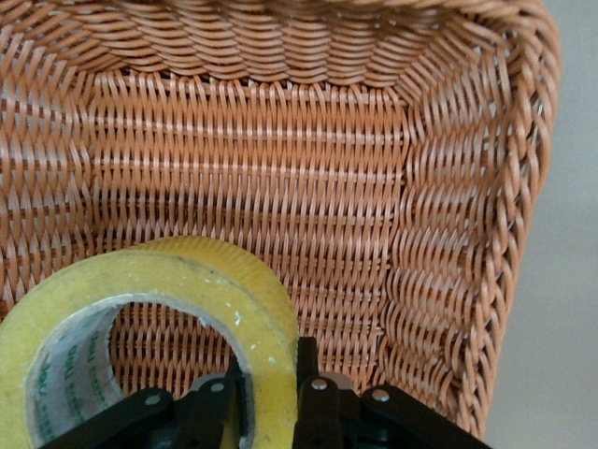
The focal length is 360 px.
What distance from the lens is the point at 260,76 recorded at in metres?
0.195

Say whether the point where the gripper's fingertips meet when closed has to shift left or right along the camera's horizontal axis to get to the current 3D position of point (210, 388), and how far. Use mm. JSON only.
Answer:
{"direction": "left", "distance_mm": 19}

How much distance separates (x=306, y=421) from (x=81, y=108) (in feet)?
0.646

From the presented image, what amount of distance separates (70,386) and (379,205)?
170 mm

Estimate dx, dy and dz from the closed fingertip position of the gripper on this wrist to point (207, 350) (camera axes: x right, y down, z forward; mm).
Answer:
(-48, 19, 63)

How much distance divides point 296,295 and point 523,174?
5.35 inches

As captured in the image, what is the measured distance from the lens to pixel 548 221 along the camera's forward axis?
0.211m

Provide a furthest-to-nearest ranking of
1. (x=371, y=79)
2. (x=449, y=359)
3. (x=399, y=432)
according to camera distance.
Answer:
(x=371, y=79) → (x=449, y=359) → (x=399, y=432)

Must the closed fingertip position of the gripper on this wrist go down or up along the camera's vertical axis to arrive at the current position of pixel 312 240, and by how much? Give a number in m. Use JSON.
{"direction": "up", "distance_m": 0.051}

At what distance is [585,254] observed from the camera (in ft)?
0.707

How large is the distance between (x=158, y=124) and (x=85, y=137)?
41mm

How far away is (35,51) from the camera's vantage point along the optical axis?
168mm

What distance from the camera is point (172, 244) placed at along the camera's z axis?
13.1 cm

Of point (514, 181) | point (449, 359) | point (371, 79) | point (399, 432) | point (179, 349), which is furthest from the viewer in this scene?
point (179, 349)

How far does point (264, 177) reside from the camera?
0.209 meters

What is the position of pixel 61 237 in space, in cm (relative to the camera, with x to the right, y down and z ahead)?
(-13.1, 0.6, 19.5)

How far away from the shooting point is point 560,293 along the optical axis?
0.721ft

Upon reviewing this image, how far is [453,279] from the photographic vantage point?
0.166 metres

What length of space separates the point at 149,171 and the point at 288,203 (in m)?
0.082

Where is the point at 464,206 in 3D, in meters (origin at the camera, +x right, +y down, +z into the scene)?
(0.074, -0.009, 0.163)

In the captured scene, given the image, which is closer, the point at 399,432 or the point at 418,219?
the point at 399,432

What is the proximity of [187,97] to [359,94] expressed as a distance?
0.096m

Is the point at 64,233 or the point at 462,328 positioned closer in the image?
the point at 462,328

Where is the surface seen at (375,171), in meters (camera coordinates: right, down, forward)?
(0.042, -0.031, 0.208)

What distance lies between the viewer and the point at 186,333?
22.4cm

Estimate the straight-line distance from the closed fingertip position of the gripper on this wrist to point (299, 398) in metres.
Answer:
0.048
